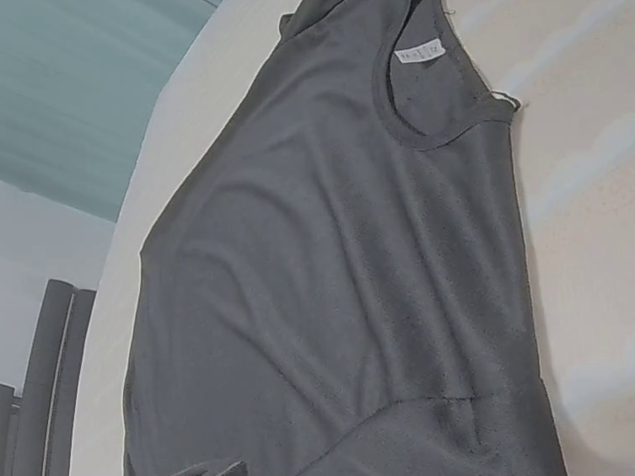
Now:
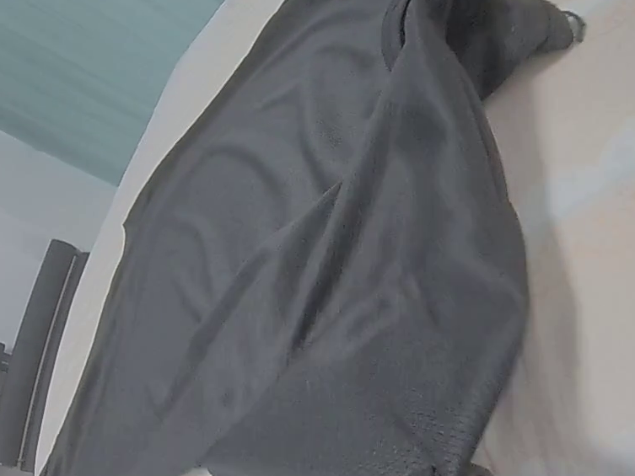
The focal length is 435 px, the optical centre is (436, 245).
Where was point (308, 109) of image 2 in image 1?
[316, 152]
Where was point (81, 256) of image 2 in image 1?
[82, 293]
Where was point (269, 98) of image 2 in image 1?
[276, 140]
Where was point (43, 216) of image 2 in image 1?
[39, 257]
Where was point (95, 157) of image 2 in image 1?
[86, 194]
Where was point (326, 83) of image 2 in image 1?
[329, 130]
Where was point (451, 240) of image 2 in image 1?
[447, 253]
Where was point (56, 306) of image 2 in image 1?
[61, 345]
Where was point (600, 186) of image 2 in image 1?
[542, 209]
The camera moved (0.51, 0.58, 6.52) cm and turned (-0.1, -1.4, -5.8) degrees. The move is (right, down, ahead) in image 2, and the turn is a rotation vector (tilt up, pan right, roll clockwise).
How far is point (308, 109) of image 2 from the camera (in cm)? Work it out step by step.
Same point in image 1: (316, 152)
Lens distortion: too large to triangulate
Estimated depth ≈ 26.9 cm
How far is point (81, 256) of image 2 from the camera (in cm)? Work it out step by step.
Same point in image 1: (82, 293)
Lens distortion: too large to triangulate
Estimated depth ≈ 192.6 cm
